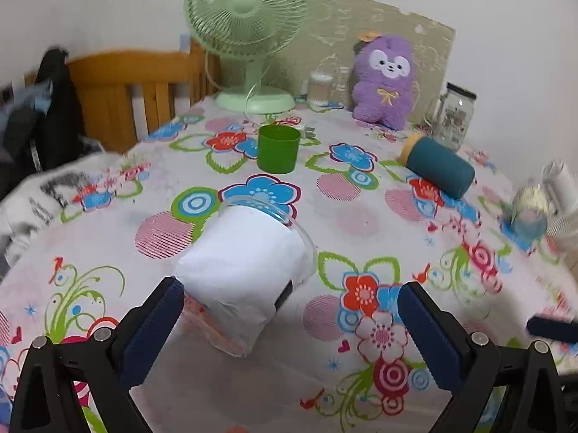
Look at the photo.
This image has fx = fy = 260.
1. With a depth crop keeping only points farther than some threshold, which of the green cup seen at [271, 157] or the purple plush seen at [383, 66] could be kept while the other is removed?
the purple plush
2. If a claw at its widest opening fit the green cup seen at [271, 157] with no room to spare, could it pick up the purple plush seen at [383, 66]?
no
3. Holding which one near the lens would still let the robot see more of the scene, the green cup seen at [271, 157] or the purple plush seen at [383, 66]?
the green cup
4. With the camera held level facing north, which way from centre lies the purple plush seen at [383, 66], east or west?
east
5. If this photo were rotated 90 degrees clockwise, would the purple plush seen at [383, 66] end up below or above the green cup seen at [271, 157]?
below
